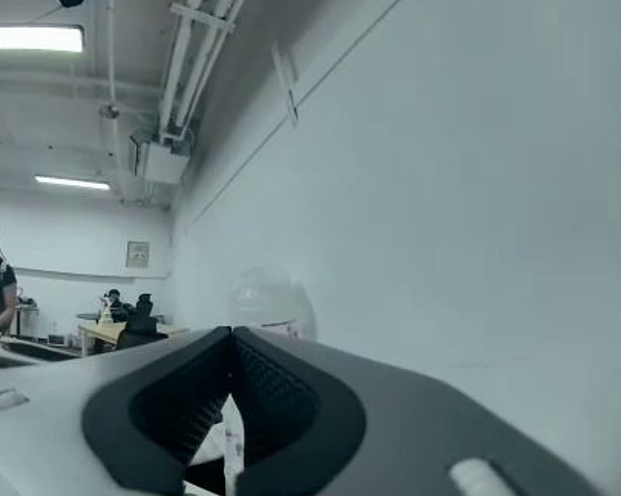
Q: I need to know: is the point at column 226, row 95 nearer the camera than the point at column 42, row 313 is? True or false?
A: True
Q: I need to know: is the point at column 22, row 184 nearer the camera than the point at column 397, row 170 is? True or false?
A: False
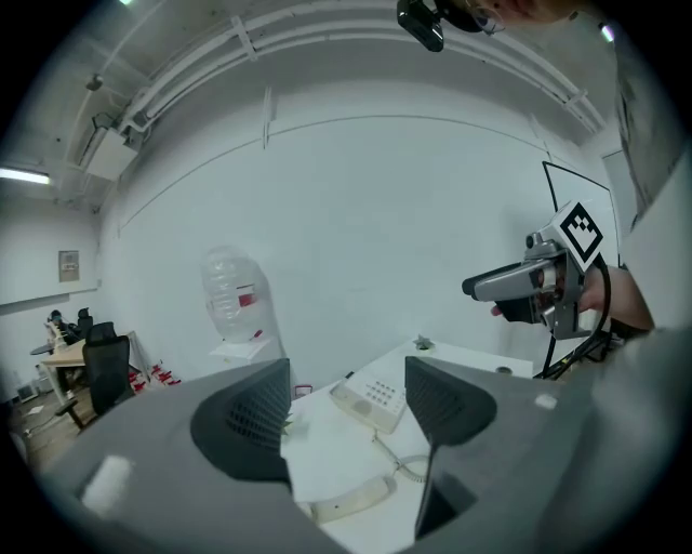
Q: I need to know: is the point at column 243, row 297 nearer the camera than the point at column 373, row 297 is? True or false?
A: True
